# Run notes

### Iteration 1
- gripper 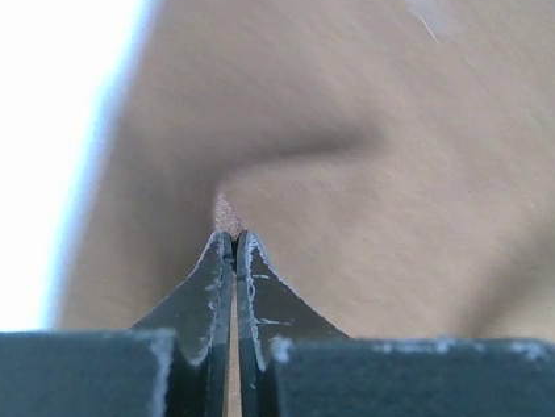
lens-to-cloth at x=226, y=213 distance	20.1 cm
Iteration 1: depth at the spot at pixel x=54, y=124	19.1 cm

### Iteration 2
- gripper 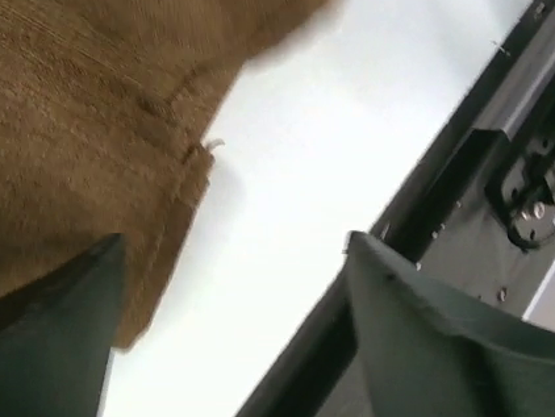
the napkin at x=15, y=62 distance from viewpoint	13.6 cm
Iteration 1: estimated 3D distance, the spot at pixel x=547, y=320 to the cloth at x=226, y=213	14.7 cm

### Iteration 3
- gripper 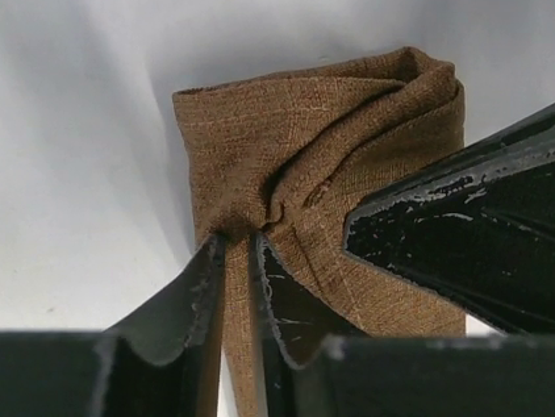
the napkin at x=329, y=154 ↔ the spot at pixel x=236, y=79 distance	3.9 cm

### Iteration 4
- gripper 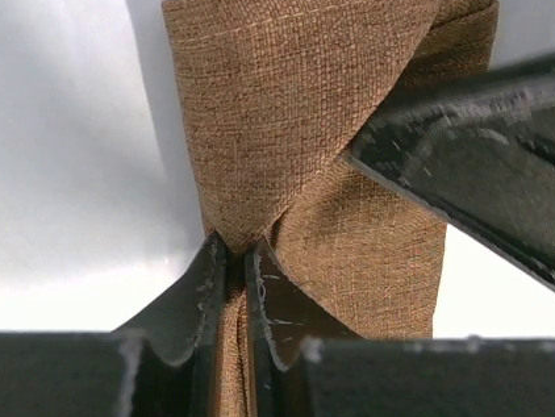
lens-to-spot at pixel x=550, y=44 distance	16.6 cm
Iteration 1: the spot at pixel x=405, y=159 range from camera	21.2 cm
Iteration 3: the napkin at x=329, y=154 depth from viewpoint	13.8 cm
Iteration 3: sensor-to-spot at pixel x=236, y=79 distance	15.2 cm
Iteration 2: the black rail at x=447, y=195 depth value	29.4 cm
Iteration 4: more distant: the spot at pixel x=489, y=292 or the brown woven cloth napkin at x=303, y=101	The spot at pixel x=489, y=292
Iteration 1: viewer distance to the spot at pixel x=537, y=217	22.2 cm
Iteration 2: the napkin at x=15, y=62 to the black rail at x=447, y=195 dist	23.1 cm
